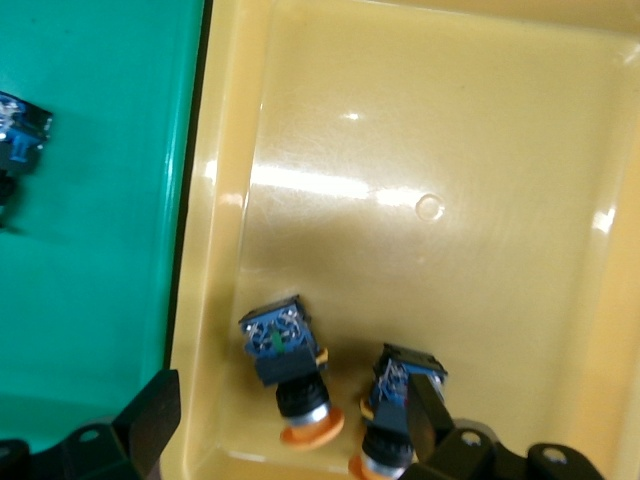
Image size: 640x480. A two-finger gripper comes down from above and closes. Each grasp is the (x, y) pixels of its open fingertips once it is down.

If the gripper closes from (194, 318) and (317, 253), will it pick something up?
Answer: No

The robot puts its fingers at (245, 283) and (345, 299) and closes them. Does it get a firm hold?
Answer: No

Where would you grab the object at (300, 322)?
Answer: [[250, 379], [346, 349]]

